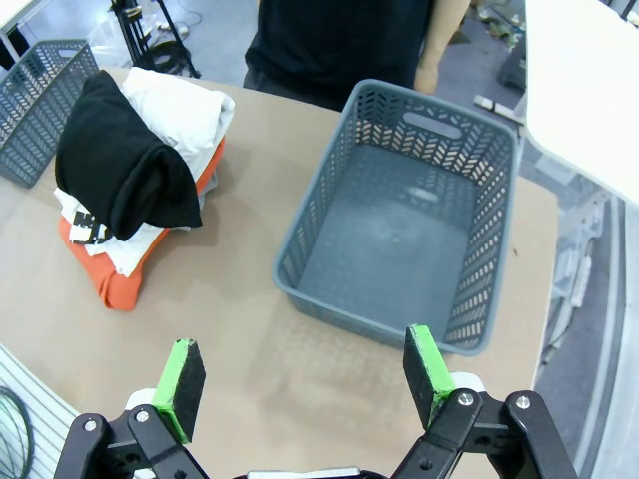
Which of the point at (505,78) and the point at (330,421) is at the greater distance from the camera? Use a full sentence.
=> Checking the point at (505,78) against the point at (330,421), the farther from the camera turns out to be the point at (505,78).
depth from camera for the point at (239,71)
Use a full sentence.
=> The point at (239,71) lies at roughly 1.84 metres from the camera.
From where this photo was taken, how far away is the point at (100,48)? Use a full sentence.
=> The range from the camera to the point at (100,48) is 1.84 metres.
Estimate the extra distance from the camera to the point at (600,285) compared with the point at (467,190). Use a full sentence.
=> Relative to the point at (467,190), the point at (600,285) is further back by 0.84 metres.
Distance of the point at (100,48) relative to the point at (330,421)? Use a full sentence.
=> The point at (330,421) and the point at (100,48) are 2.57 metres apart.
Guess how far the point at (233,58) is from the lens. Use a full sentence.
=> The camera's distance to the point at (233,58) comes out to 1.89 metres.
how far apart the point at (505,78) and the point at (600,285)
Use a full sentence.
=> The direct distance between the point at (505,78) and the point at (600,285) works out to 1.28 metres.
Estimate the distance that separates the point at (233,58) and the point at (467,190). Use a full sentence.
=> From the point at (233,58) to the point at (467,190) it is 1.86 metres.
